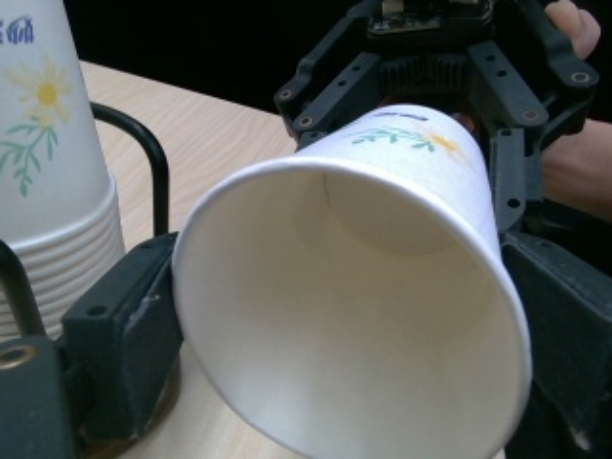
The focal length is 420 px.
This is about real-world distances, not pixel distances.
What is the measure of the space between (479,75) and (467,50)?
0.048ft

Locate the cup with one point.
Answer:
[354, 316]

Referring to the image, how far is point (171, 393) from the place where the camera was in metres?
0.212

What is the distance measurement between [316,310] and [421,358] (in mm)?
28

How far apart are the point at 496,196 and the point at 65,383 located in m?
0.106

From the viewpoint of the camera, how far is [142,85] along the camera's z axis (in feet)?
1.780

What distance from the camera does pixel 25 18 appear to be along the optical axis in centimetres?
10.4

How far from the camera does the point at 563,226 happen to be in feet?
1.148

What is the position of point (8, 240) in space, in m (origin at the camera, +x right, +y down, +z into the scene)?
(-0.088, 0.003, 0.120)

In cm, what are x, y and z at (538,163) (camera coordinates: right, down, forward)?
(6.9, -2.0, 12.3)

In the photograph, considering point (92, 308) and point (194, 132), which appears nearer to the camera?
point (92, 308)

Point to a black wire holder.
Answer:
[144,136]

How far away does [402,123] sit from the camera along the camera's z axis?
3.87 inches

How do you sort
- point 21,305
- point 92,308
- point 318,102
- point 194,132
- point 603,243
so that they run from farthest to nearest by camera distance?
1. point 194,132
2. point 603,243
3. point 318,102
4. point 21,305
5. point 92,308

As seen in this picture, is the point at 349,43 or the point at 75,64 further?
the point at 349,43

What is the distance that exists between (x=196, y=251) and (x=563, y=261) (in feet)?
0.230

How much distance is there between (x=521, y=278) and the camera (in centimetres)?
8.3

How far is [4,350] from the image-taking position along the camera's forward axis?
0.063 m

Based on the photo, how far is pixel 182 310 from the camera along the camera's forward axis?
82 millimetres
